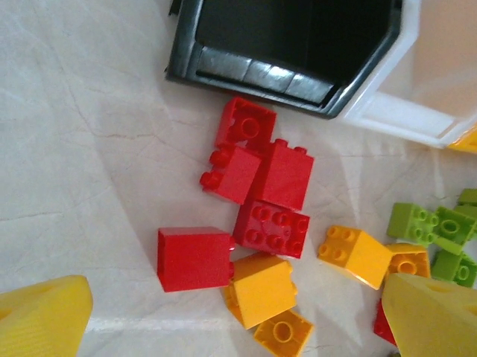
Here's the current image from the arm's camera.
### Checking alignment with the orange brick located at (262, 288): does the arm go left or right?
Right

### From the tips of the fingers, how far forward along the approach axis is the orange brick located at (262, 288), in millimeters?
Roughly 66 mm

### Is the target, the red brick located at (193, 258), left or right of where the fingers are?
Left

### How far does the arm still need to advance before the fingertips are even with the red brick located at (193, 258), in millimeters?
Roughly 61 mm

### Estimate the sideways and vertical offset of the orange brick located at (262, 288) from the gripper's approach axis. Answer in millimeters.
Right: 17 mm; down: 69 mm

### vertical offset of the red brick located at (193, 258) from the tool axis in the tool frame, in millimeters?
Down: 41 mm

